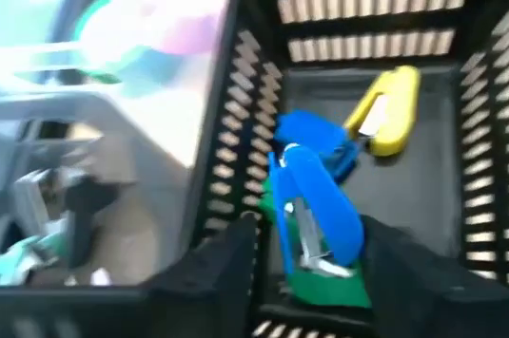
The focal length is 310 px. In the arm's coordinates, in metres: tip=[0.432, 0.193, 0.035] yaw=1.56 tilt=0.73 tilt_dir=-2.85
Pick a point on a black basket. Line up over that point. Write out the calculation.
Black basket: at (506, 190)
Going straight down, the gripper lands at: (308, 231)
Error right in the image ~ 0.067 m
Error up in the image ~ 0.010 m
Image right, in the arm's axes = (cos(yaw), sin(yaw)) = (cos(1.56), sin(1.56)) = (0.011, 1.000)
Image up, in the arm's axes = (-sin(yaw), cos(yaw)) = (-1.000, 0.011)
Move = error right * image right + error up * image up = 0.067 * (0.011, 1.000) + 0.010 * (-1.000, 0.011) = (-0.009, 0.067) m
Goal = tip + move = (0.432, 0.193) + (-0.009, 0.067) = (0.423, 0.260) m
Length of the move = sqrt((-0.009)**2 + 0.067**2) = 0.068 m
Lined up already (within 0.02 m)? 0.068 >= 0.02, so no
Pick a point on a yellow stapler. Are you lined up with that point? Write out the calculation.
Yellow stapler: at (386, 108)
Going straight down, the gripper lands at: (308, 231)
Error right in the image ~ 0.035 m
Error up in the image ~ 0.053 m
Image right, in the arm's axes = (cos(yaw), sin(yaw)) = (cos(1.56), sin(1.56)) = (0.011, 1.000)
Image up, in the arm's axes = (-sin(yaw), cos(yaw)) = (-1.000, 0.011)
Move = error right * image right + error up * image up = 0.035 * (0.011, 1.000) + 0.053 * (-1.000, 0.011) = (-0.053, 0.036) m
Goal = tip + move = (0.432, 0.193) + (-0.053, 0.036) = (0.379, 0.229) m
Length of the move = sqrt((-0.053)**2 + 0.036**2) = 0.064 m
Lined up (within 0.02 m)? 0.064 >= 0.02, so no
